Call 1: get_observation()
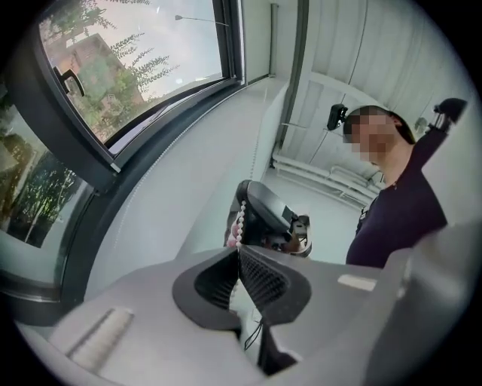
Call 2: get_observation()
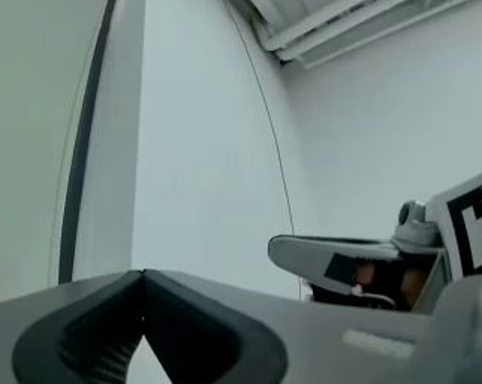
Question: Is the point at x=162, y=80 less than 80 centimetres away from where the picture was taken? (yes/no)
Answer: yes

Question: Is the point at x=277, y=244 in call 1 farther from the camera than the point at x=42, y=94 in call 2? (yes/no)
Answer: no

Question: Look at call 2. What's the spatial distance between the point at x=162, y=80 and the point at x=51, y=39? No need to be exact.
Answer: approximately 38 centimetres

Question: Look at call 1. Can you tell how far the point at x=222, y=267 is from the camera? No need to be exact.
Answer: approximately 8 centimetres

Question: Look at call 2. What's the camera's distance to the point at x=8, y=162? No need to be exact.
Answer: approximately 29 centimetres

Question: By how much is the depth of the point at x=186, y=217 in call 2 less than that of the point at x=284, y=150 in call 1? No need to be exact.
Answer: 135 centimetres

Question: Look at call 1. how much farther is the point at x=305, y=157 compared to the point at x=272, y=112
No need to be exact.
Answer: approximately 132 centimetres

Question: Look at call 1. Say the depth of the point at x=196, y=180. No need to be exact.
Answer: approximately 25 centimetres

